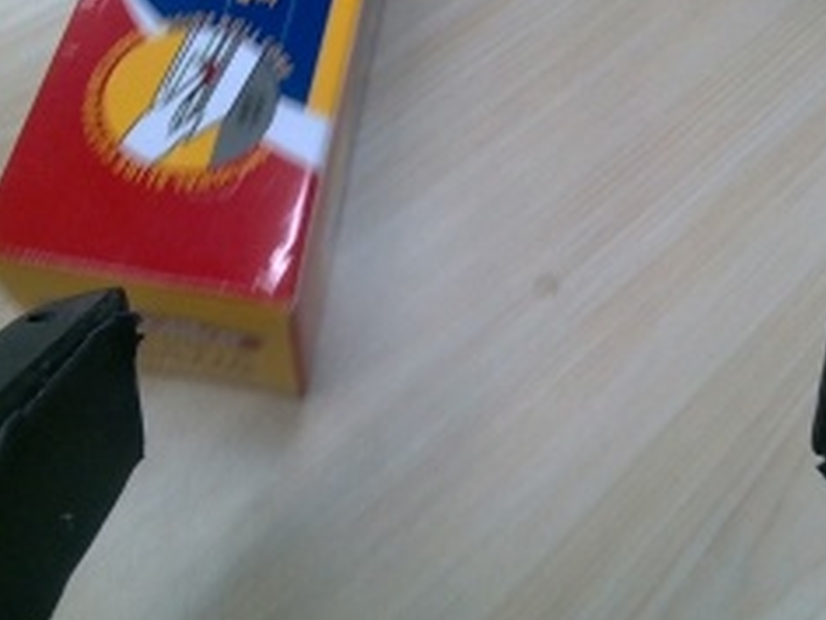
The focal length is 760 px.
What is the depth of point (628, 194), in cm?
20.3
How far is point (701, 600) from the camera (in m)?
0.162
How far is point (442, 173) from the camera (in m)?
0.198
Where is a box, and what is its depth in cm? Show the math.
Position in the image: (169, 190)
Edge pixels: (49, 66), (344, 124)
Size in pixels = sqrt((344 - 49)**2 + (124 - 66)**2) = 301 px
Actual size ~ 5.7 cm
Distance = focal length * actual size / size in pixels = 760 * 5.7 / 301 = 14.4 cm
